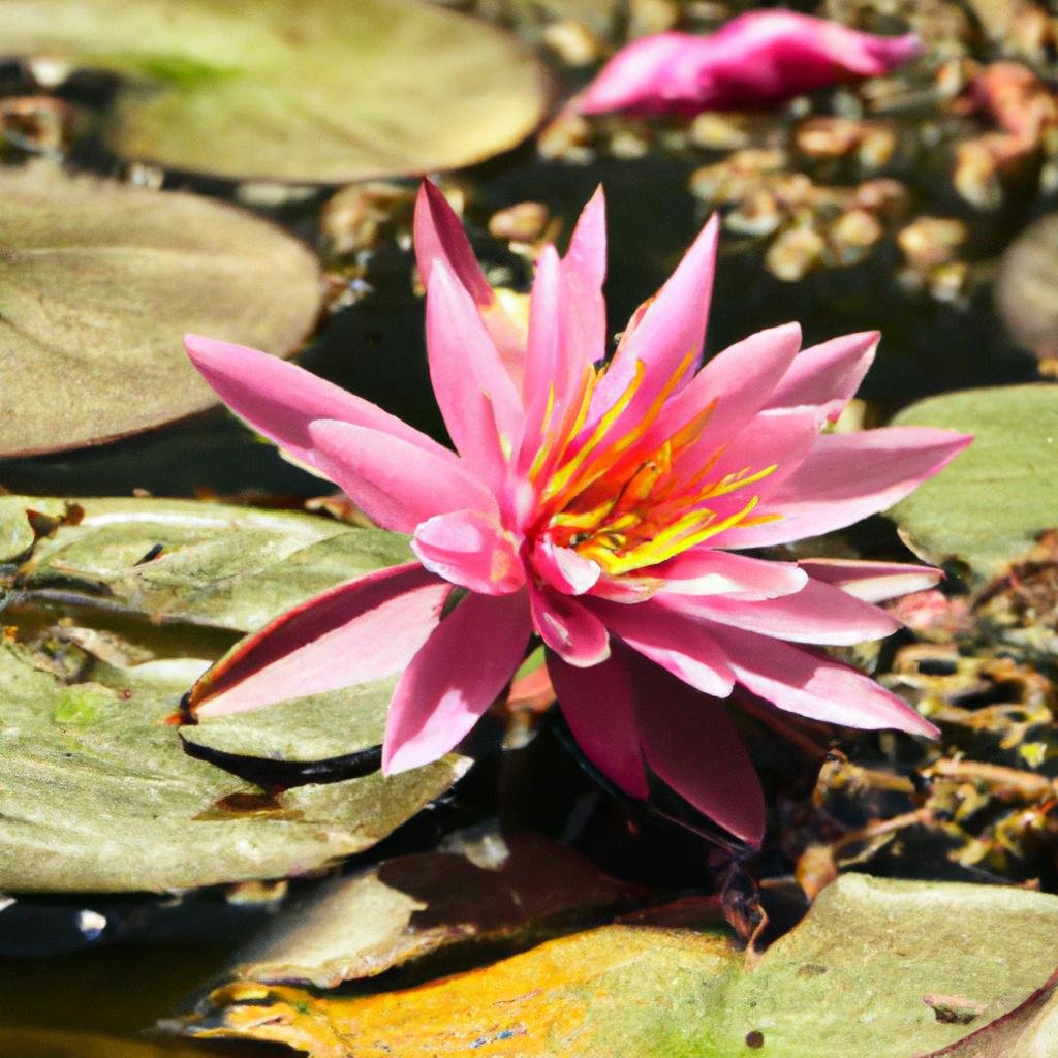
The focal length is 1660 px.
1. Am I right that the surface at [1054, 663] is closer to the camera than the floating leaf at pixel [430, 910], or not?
Nope.
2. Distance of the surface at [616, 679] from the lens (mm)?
Somewhere near 261mm.
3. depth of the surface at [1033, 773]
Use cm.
Approximately 29.4cm.
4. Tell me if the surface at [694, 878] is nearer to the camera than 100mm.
Nope.
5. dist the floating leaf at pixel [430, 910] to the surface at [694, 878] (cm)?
Around 4.4cm.
